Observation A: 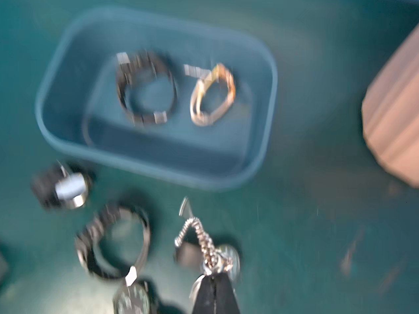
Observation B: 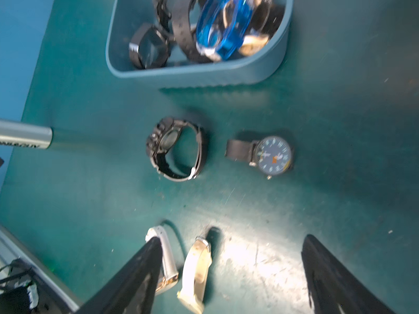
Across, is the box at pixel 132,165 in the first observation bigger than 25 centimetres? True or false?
False

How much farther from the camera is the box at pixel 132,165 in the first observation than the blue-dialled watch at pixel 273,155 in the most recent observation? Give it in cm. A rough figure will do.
4

